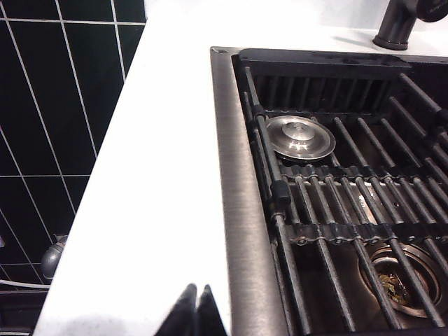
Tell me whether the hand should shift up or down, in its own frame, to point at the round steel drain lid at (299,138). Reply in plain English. For pointing at the round steel drain lid at (299,138), the required vertical shift in gripper coordinates is down.
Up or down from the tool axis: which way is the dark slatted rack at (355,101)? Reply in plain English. In the gripper frame, pointing straight at the dark slatted rack at (355,101) requires the gripper to move down.
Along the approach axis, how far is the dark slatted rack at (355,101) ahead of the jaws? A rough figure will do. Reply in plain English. The dark slatted rack at (355,101) lies ahead of the gripper tips, along the gripper axis, by 34 cm.
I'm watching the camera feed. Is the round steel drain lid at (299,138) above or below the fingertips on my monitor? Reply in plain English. In the 2D image, the round steel drain lid at (299,138) is above the fingertips.
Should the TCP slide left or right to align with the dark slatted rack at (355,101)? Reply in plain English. To line up with the dark slatted rack at (355,101), the gripper must shift right.
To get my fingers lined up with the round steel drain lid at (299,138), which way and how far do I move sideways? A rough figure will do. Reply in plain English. I need to move sideways to line up with the round steel drain lid at (299,138), and the move is 8 cm to the right.
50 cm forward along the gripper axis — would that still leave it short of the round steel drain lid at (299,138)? No
